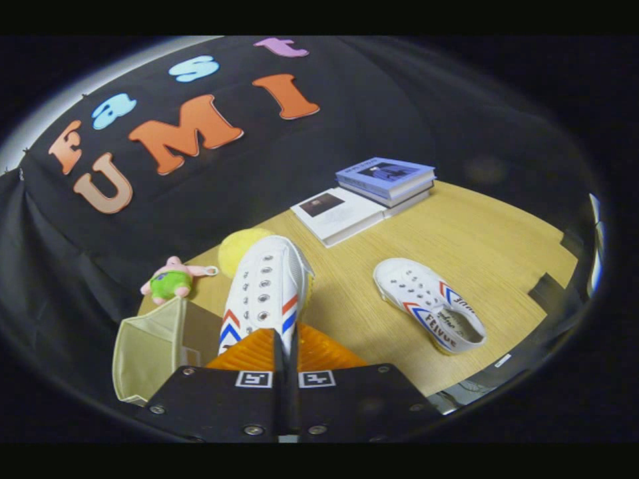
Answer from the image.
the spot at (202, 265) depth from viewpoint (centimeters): 56
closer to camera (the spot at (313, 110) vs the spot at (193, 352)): spot at (193, 352)
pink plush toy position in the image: (172, 277)
